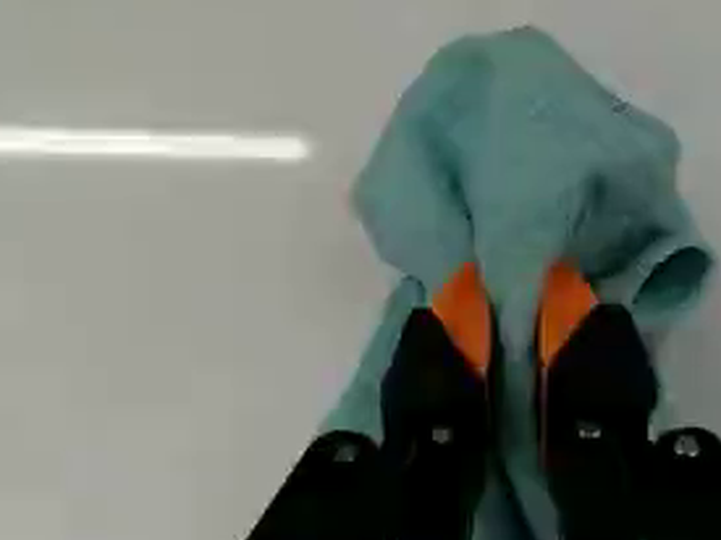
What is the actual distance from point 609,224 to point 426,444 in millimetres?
68

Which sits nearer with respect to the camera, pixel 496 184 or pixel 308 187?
pixel 496 184

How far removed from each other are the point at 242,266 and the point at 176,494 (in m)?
0.09

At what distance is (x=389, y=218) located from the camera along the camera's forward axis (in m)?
0.17

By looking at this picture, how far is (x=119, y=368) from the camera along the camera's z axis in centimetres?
28.8

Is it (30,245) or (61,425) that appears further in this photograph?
(30,245)

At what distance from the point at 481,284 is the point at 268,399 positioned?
0.15 metres

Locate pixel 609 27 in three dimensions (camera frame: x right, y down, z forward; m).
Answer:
(0.112, -0.111, 0.260)

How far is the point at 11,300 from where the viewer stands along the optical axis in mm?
313

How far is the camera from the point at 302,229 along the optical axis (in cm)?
28.0

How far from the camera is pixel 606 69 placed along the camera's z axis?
0.837 feet

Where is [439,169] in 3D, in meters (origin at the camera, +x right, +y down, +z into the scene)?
(0.020, -0.026, 0.161)

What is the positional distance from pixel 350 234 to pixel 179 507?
0.384ft

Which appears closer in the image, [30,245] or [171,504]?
[171,504]

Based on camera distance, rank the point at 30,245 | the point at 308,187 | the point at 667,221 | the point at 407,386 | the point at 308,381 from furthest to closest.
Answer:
the point at 30,245 > the point at 308,187 > the point at 308,381 > the point at 667,221 > the point at 407,386

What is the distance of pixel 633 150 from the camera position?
13.8 centimetres

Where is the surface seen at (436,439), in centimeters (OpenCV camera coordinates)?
(1.5, 3.1, 12.3)

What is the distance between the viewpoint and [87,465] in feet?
0.92

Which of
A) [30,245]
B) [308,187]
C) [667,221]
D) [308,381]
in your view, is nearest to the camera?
[667,221]

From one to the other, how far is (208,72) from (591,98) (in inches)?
8.73

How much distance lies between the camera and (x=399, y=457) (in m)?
0.12

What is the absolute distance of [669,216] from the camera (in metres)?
0.14
